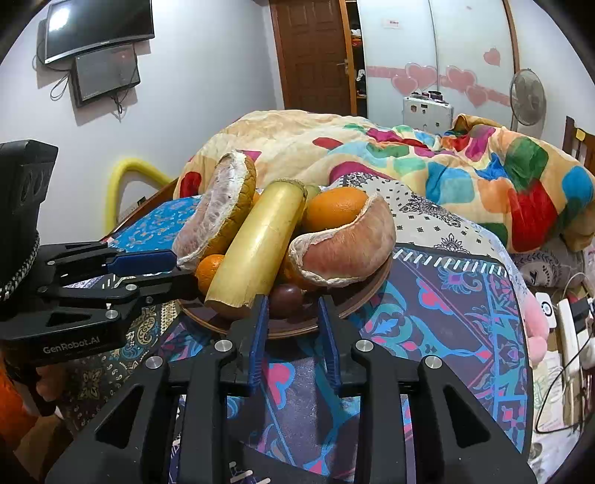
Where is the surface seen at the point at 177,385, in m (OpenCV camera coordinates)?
(-0.039, 0.047, 0.061)

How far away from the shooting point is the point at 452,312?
0.445 ft

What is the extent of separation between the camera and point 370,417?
1.79 inches

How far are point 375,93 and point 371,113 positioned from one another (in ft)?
0.618

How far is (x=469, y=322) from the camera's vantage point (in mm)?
124

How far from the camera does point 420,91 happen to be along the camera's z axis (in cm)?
130.0

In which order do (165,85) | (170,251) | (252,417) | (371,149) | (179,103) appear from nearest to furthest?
(252,417) → (170,251) → (371,149) → (165,85) → (179,103)

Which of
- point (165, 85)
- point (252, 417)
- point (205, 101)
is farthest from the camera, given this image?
point (205, 101)

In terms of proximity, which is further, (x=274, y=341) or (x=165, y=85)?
(x=165, y=85)

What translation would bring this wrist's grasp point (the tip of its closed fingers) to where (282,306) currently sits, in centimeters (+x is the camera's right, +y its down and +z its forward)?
(-0.6, -0.1, 0.5)

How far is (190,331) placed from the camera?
6.04 inches

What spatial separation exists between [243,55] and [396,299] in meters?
2.434

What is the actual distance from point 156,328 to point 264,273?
0.366ft

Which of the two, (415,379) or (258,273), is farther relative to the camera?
(258,273)

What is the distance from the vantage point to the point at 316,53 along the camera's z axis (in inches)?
71.30

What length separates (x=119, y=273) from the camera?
13.8 centimetres

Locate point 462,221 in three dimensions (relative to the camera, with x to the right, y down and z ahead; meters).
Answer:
(0.211, -0.031, 0.225)

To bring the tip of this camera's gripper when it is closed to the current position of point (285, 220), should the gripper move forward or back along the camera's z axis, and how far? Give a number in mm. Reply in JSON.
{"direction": "forward", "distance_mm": 23}

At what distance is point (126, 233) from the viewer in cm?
30.1

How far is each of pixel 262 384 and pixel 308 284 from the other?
0.220 ft

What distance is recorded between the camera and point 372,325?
5.64 inches

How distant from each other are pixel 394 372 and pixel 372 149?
580mm

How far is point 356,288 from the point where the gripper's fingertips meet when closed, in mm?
48

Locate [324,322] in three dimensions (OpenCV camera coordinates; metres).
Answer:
(0.014, 0.033, 0.097)

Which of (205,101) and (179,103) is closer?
(179,103)

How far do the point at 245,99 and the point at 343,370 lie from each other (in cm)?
234.5

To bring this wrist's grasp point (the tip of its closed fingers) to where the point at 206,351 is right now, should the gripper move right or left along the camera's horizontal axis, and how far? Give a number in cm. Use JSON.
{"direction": "left", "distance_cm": 3.1}
